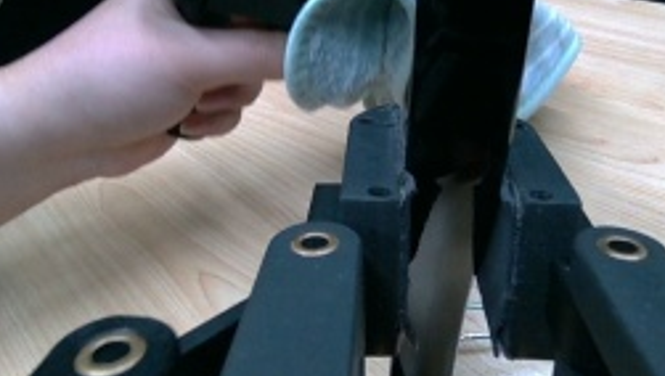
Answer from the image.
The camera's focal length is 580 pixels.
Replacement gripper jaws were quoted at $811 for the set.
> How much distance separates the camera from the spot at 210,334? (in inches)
2.8
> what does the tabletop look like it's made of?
light wood or wood laminate
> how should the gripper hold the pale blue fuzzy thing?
gently, pinch a soft fold
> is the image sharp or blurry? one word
blurry
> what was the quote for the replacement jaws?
$811 for the set
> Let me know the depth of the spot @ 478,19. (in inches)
2.8
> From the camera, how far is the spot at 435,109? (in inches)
3.0
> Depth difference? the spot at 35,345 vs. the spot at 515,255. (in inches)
8.3
